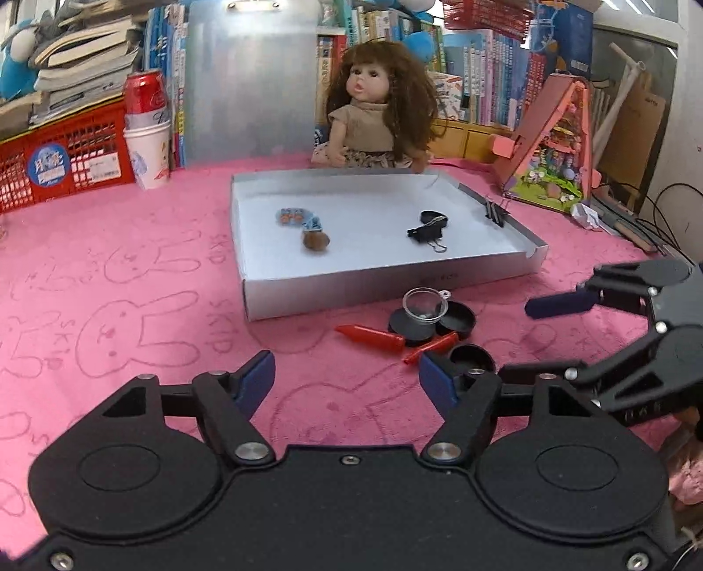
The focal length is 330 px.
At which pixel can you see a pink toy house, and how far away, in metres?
[553,145], 0.450 metres

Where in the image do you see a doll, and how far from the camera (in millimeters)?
(377,118), 464 millimeters

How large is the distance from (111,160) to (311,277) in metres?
0.468

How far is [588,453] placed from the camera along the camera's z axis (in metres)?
0.048

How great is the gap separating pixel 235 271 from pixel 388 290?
0.131 m

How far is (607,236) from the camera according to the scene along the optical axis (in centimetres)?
44.9

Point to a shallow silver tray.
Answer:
(351, 289)

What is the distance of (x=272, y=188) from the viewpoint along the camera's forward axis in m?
0.398

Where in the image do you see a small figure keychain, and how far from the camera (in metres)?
(307, 229), 0.306 metres

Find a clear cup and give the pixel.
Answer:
(425, 305)

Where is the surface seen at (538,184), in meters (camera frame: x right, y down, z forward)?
(0.327, -0.162, 0.487)

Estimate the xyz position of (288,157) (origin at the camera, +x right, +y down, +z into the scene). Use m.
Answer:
(-0.107, -0.207, 0.534)

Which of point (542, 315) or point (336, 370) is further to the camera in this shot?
point (542, 315)

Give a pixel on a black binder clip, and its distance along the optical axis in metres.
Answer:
(426, 232), 0.333 metres

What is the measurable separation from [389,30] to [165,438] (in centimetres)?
70.3

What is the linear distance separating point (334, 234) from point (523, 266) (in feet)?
0.643

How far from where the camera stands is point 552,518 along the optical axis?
0.035 metres

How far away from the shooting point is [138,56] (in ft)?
1.138

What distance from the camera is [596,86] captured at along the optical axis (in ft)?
1.897

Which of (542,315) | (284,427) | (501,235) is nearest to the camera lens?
(284,427)

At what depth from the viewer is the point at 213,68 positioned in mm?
428

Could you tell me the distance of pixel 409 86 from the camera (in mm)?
413
